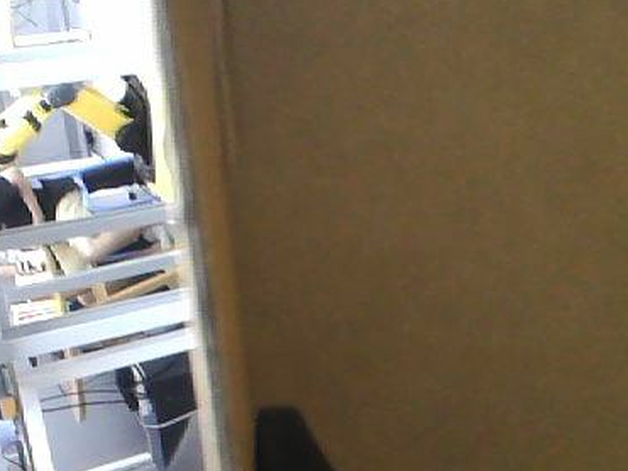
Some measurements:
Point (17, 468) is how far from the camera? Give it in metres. I'd estimate 2.54 metres.
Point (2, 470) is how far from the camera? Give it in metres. I'd estimate 2.55 metres.
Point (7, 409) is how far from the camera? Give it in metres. I'd estimate 2.14 metres.
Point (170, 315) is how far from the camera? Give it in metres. I'd estimate 2.12 metres.
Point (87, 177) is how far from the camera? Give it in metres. I'd estimate 4.69 metres.
